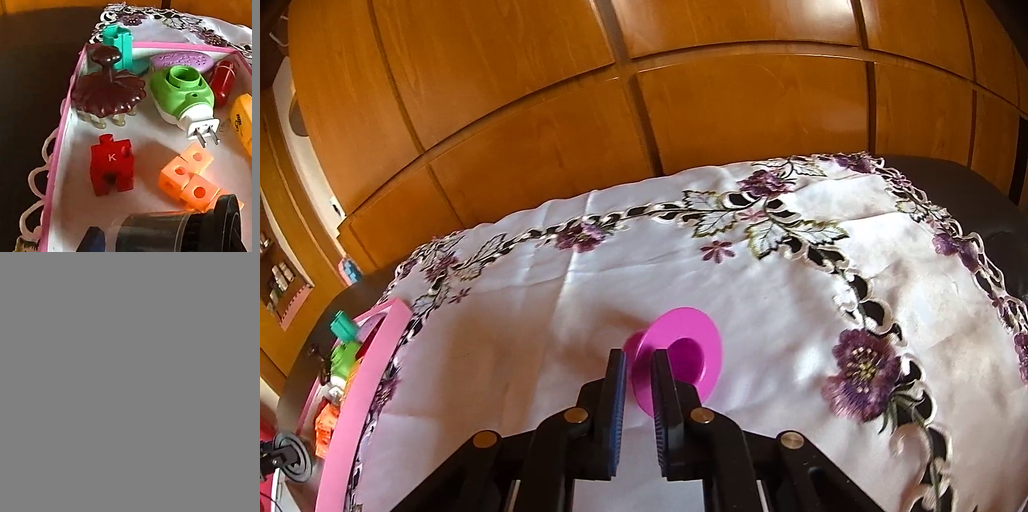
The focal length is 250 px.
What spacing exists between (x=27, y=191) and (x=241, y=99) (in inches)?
8.03

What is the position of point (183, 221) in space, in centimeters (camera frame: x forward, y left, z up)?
(10.7, -2.6, -4.5)

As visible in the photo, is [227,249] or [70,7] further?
[70,7]

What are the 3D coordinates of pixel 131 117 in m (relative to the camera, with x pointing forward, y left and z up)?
(0.232, -0.005, 0.008)

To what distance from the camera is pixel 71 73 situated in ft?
0.962

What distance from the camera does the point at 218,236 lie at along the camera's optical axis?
0.278 ft

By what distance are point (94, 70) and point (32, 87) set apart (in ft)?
0.249

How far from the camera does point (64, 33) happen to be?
0.380 meters

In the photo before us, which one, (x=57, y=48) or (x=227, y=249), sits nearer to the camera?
(x=227, y=249)

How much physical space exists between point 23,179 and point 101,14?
1.064ft

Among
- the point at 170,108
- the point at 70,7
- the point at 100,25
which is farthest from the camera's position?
the point at 70,7

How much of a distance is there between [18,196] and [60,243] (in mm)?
57

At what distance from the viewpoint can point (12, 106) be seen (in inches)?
10.03

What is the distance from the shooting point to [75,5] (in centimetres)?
50.6

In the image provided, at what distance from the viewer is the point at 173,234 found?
4.04 inches

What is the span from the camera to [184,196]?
0.154 meters

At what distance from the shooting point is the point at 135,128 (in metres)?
0.222

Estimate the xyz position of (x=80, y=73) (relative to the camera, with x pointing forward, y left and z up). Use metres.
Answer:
(0.251, 0.048, 0.055)

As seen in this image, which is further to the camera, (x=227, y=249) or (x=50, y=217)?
(x=50, y=217)

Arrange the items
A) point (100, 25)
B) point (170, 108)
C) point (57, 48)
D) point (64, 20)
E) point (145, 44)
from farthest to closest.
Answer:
point (64, 20) → point (100, 25) → point (57, 48) → point (145, 44) → point (170, 108)

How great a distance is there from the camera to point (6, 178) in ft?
0.624

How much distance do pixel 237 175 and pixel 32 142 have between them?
0.184 m

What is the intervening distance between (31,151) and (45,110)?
0.176 ft
